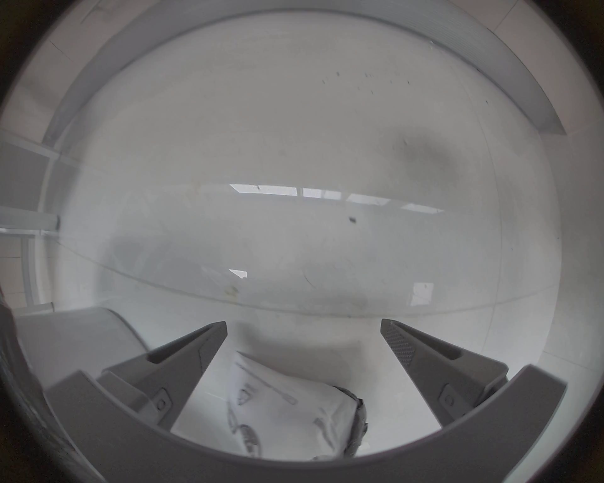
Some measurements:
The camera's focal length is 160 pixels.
i need the depth for the surface at (209, 179)
Measure in centimeters.

approx. 11.5cm

How far does the surface at (425, 147) lie from the point of view of this shot, in centimeters?

approx. 11.8cm

Tell me the distance from the viewpoint to the surface at (173, 245). Measure in centimeters.

approx. 11.2cm

How far does the surface at (357, 224) lie from the point of view of this shot, in centimeters?

approx. 11.4cm

what depth is the surface at (326, 156) at
Measure in centimeters.

approx. 11.7cm

Along the viewing direction, how far away is the surface at (337, 163), in centimeters?

approx. 11.7cm

Estimate how far the surface at (173, 245) lies from the surface at (326, 156) in the physical scene. Measure in centimeters.

approx. 14.2cm

